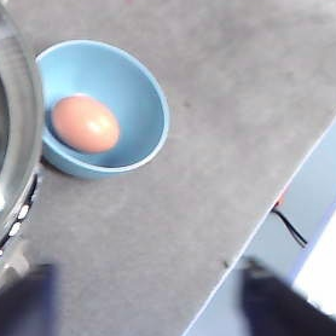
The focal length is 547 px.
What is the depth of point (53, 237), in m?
0.43
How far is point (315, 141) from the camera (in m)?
0.58
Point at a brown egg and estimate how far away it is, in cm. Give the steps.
Location: (85, 124)
Endpoints: (56, 105), (115, 144)
Apparent size = sqrt((115 - 56)^2 + (144 - 105)^2) = 71 px
Physical size: about 5.9 cm
Depth = focal length * physical size / apparent size = 547 * 5.9 / 71 = 45.5 cm
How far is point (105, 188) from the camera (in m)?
0.46
